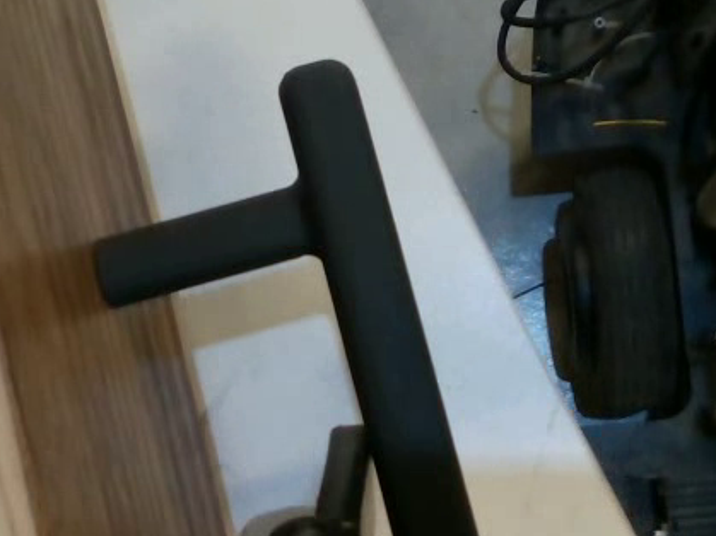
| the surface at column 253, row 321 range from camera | 26.0 cm |
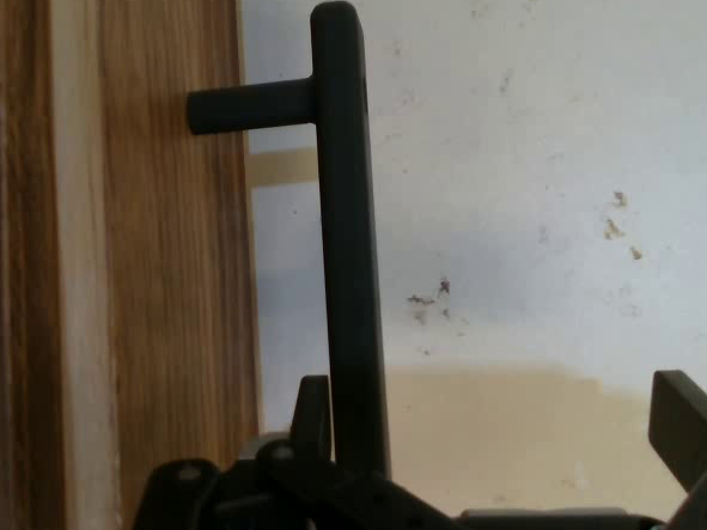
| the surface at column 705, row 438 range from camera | 14.5 cm |
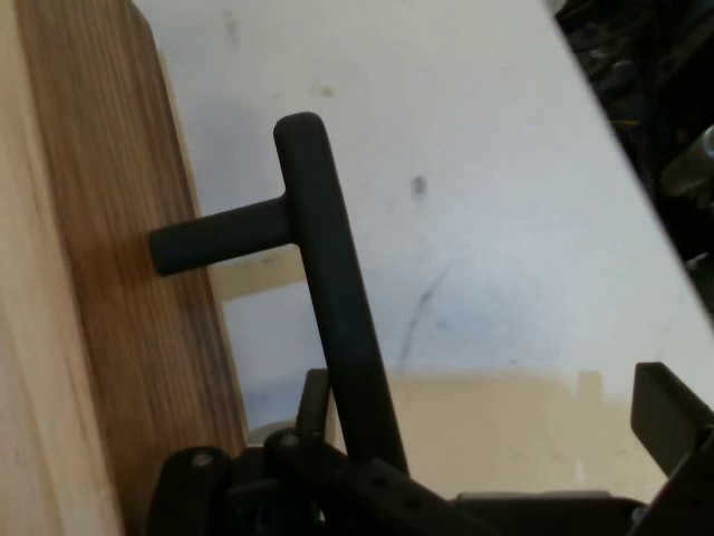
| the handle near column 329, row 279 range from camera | 17.2 cm |
